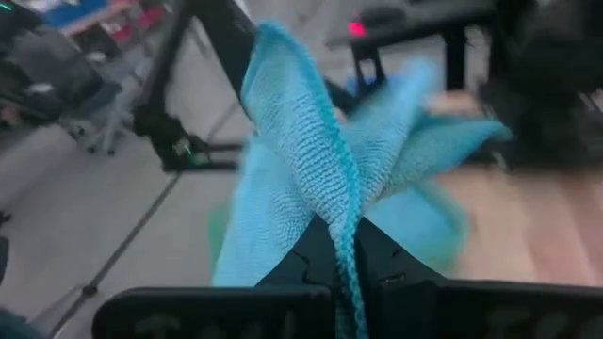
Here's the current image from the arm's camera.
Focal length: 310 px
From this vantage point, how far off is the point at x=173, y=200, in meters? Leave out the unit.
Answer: 1.755
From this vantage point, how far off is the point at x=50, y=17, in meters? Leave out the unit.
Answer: 2.431
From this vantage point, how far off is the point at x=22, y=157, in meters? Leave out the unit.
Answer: 2.834
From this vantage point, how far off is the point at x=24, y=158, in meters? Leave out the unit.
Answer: 2.826
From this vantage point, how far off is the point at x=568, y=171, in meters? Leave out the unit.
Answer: 0.354
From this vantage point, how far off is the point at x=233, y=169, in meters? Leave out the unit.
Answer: 0.555
